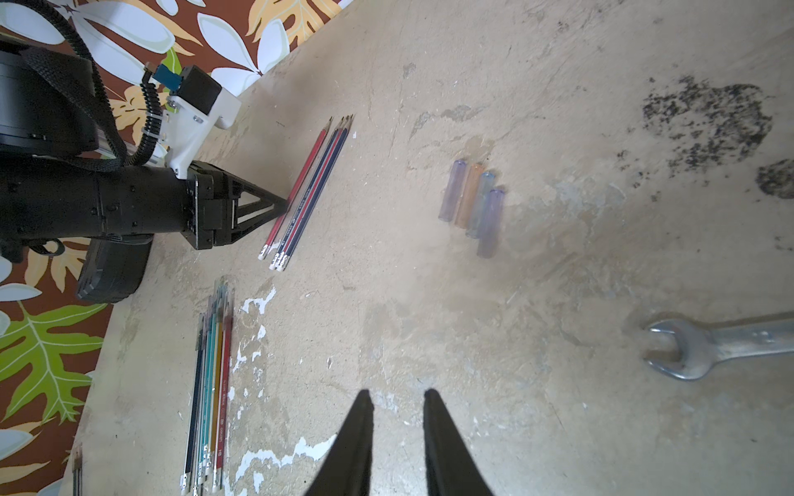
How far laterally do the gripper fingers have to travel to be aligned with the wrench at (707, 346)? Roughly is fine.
right by 6 inches

